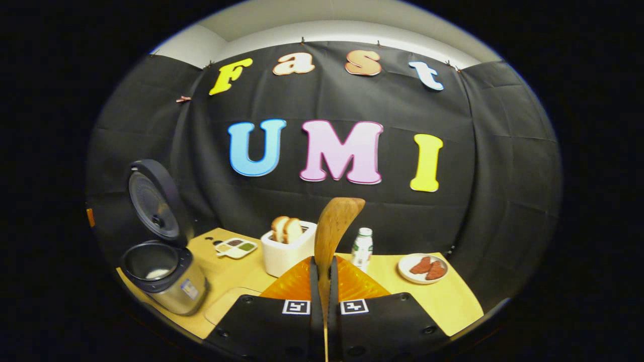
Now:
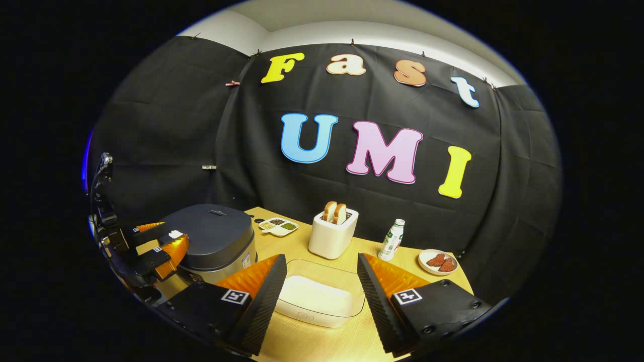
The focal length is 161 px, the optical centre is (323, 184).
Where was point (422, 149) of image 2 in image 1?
[385, 142]
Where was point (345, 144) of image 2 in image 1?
[297, 148]
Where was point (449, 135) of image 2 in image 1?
[413, 123]
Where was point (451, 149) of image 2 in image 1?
[417, 137]
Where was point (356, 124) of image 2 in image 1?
[305, 125]
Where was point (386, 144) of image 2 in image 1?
[341, 142]
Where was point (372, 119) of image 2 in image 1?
[323, 117]
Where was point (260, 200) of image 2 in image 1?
[219, 220]
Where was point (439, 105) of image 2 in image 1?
[399, 93]
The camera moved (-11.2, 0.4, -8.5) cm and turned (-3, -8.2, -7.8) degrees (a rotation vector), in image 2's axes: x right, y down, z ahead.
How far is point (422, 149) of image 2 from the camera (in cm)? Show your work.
Same point in image 1: (385, 142)
Lens distortion: too large to triangulate
Depth by eye ≈ 69.3 cm
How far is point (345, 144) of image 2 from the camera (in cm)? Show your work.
Same point in image 1: (297, 148)
Lens distortion: too large to triangulate
Depth by eye ≈ 80.2 cm
